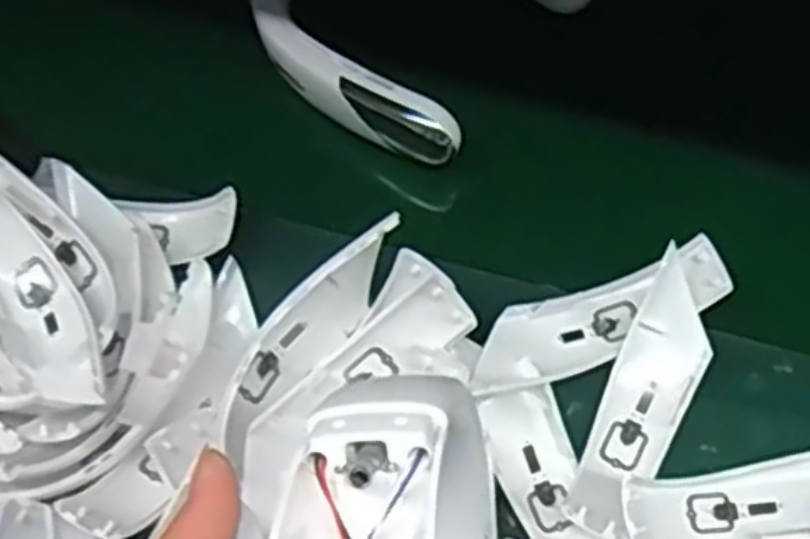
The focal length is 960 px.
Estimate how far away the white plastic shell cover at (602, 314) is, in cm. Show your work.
Opposite edges: (471, 378), (731, 277)
True size ≈ 17.2 cm
Size in pixels = √((731 − 471)² + (378 − 277)²) = 279 px
Depth = focal length × true size ÷ size in pixels = 960 × 17.2 ÷ 279 = 59.2 cm
